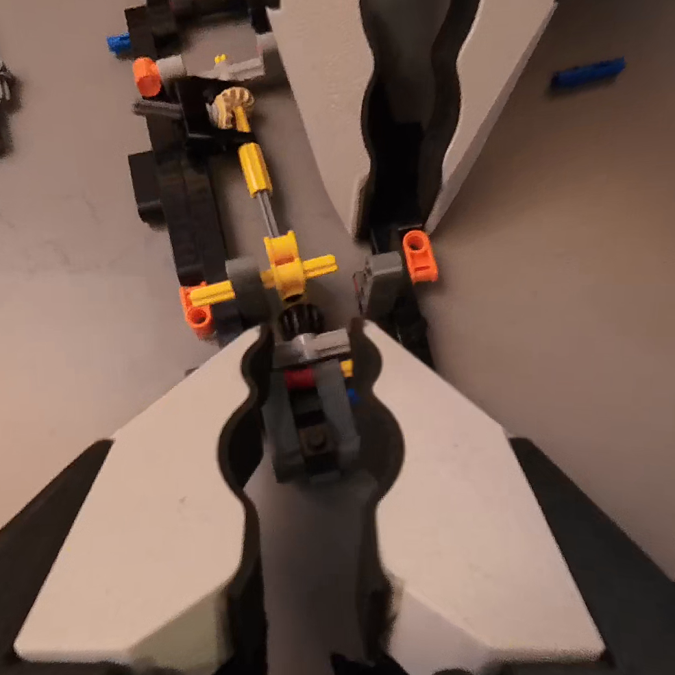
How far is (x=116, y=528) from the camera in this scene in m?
0.074

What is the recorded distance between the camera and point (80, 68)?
0.193 metres

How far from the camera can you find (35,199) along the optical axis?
0.578 feet

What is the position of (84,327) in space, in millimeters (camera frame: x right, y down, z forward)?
(-77, -2, 164)

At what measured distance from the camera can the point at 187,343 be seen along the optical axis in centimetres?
16.4

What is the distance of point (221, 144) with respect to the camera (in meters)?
0.176

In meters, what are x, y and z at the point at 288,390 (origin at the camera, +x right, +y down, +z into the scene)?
(-0.014, 0.015, 0.149)

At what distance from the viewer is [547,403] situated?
0.544ft

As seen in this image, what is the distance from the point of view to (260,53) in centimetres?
19.0

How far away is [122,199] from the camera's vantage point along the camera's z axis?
0.178 meters

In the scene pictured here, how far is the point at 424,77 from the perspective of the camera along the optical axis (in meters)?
0.200

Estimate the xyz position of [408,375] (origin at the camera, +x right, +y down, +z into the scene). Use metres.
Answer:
(0.014, 0.008, 0.111)
